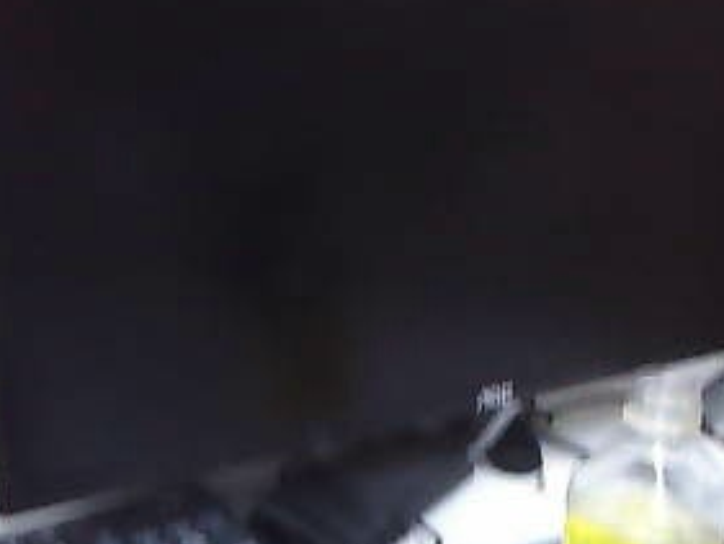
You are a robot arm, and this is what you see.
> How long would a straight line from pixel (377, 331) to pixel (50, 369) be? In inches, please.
roughly 6.5 inches
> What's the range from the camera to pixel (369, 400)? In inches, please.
roughly 23.8 inches
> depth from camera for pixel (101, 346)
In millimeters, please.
roughly 521 millimeters
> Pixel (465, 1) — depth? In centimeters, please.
roughly 55.9 centimeters
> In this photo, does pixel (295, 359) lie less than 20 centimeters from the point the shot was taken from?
no
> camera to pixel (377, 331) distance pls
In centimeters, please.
roughly 59.2 centimeters
